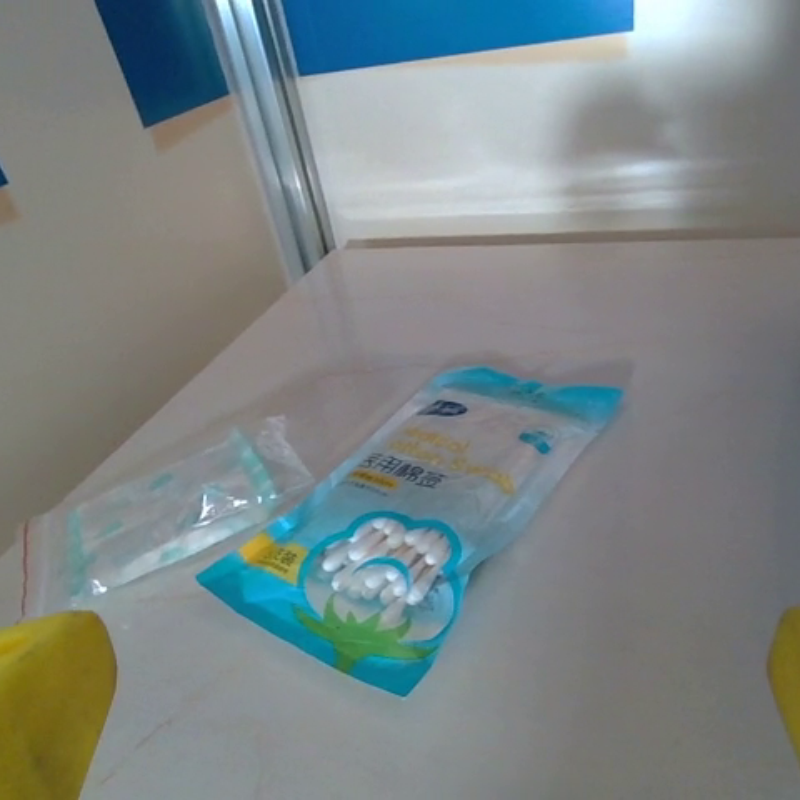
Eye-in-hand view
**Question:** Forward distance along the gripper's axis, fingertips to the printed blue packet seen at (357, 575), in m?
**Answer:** 0.108

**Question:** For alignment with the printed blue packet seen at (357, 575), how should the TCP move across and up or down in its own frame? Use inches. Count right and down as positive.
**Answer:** -1.0, 3.2

